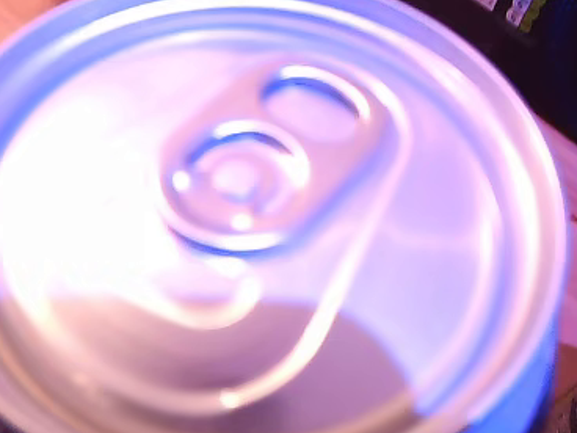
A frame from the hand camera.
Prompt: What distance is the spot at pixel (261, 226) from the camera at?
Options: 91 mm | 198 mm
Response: 91 mm

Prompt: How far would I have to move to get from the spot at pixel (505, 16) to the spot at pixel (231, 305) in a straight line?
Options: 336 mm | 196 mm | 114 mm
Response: 336 mm

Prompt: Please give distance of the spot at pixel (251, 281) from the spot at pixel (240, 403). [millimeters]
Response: 16 mm

